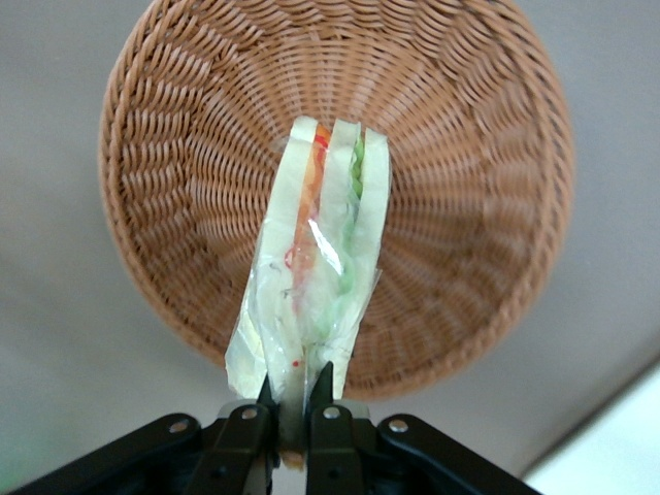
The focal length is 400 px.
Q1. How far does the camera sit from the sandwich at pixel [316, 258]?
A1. 15.8 centimetres

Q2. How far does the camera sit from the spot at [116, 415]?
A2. 41.4 centimetres

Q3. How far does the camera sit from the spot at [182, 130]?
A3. 28.7 centimetres

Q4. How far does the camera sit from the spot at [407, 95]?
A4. 25.8 centimetres

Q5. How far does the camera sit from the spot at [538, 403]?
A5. 32.5 centimetres

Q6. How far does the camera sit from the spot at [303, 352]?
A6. 14.2 centimetres

